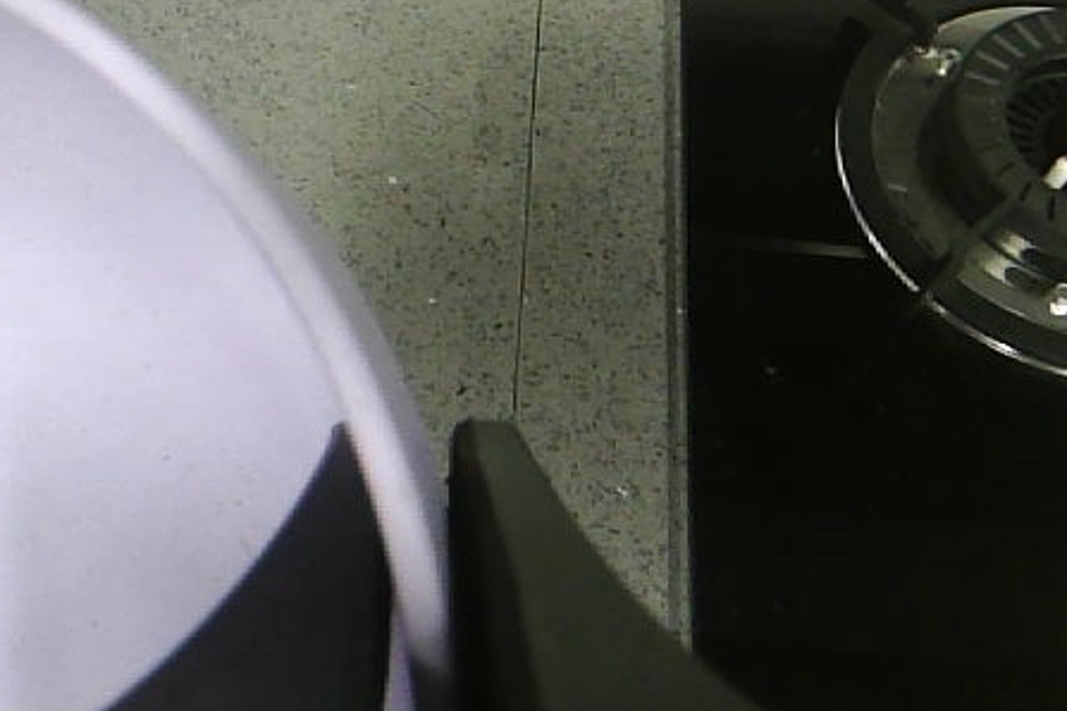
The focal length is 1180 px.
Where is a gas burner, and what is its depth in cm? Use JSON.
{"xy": [1015, 149], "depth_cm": 43.1}
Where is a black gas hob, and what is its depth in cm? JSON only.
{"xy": [936, 96], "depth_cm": 47.1}
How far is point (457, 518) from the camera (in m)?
0.10
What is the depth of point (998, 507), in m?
0.39
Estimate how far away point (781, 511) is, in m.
0.40
